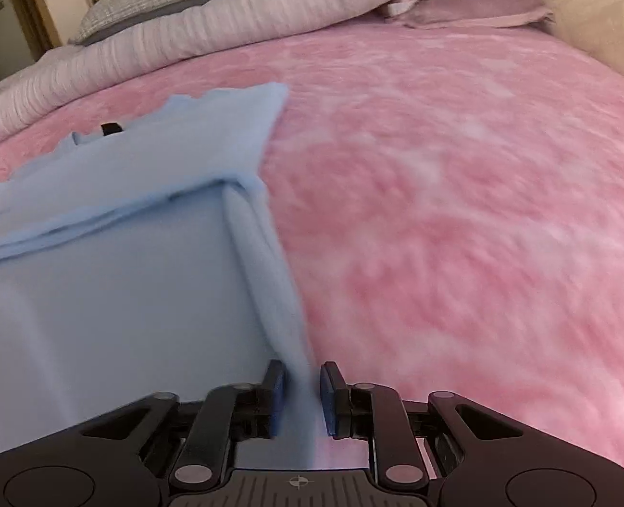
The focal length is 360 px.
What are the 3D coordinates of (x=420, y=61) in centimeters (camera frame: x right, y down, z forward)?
(15.1, -27.0, 43.5)

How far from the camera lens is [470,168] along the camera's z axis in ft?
0.834

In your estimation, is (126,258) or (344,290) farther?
(126,258)

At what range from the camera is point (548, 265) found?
0.181 meters

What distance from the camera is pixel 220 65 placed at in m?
0.527

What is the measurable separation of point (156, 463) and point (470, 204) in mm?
229

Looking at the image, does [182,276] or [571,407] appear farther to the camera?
[182,276]

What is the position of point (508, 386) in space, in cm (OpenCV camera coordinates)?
(9.1, 5.9, 13.9)

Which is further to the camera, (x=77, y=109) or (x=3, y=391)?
(x=77, y=109)

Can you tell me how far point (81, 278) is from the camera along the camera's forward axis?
22.7 centimetres

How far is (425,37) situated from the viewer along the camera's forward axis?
1.708ft

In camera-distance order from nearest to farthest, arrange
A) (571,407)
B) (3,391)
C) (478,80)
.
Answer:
1. (571,407)
2. (3,391)
3. (478,80)

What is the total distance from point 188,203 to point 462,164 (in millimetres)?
213

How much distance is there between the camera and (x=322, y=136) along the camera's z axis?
315 mm

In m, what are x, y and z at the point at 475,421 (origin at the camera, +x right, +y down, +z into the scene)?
(0.041, 0.040, 0.075)

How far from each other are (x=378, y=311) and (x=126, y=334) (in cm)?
14.5

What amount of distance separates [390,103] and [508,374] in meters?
0.297

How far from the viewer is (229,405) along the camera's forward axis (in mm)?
81

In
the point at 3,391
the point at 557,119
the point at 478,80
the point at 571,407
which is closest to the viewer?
the point at 571,407

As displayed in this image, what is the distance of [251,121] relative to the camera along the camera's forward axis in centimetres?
31.5

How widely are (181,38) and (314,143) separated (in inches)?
18.36

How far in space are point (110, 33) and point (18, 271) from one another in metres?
0.587

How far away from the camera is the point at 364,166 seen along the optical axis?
27.1cm
